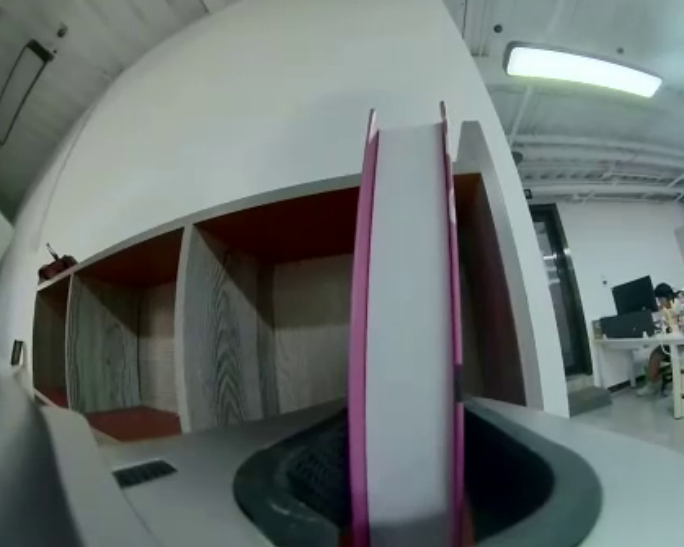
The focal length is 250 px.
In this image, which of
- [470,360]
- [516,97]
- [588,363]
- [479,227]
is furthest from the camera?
[588,363]

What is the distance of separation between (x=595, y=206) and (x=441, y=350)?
4.32 metres

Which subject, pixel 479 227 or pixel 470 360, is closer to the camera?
pixel 479 227

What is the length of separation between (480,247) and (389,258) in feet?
0.43

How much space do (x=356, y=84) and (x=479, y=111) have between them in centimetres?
23.0

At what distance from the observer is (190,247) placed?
0.21 metres

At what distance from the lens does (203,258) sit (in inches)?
8.93

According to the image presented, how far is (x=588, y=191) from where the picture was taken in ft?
6.94

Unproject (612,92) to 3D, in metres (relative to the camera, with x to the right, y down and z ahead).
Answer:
(2.117, -1.607, 0.959)

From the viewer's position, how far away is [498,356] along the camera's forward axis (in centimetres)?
15.5

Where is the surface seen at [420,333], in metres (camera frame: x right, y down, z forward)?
(0.023, 0.018, 0.070)

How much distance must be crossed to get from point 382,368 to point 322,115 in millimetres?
445

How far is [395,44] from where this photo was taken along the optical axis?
410 millimetres

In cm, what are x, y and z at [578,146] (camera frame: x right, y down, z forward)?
(226.4, -134.0, 155.5)

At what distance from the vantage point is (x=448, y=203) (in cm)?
8.0

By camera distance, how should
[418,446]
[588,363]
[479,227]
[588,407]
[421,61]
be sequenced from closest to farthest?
[418,446] < [479,227] < [421,61] < [588,407] < [588,363]

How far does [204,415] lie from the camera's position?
19.2 cm

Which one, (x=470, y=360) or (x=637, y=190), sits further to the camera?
(x=637, y=190)

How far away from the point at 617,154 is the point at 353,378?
11.434ft

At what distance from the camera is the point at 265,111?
44.5 centimetres

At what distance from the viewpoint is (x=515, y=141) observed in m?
1.66

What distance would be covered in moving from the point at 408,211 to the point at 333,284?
0.731 ft

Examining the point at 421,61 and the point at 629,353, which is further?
the point at 629,353
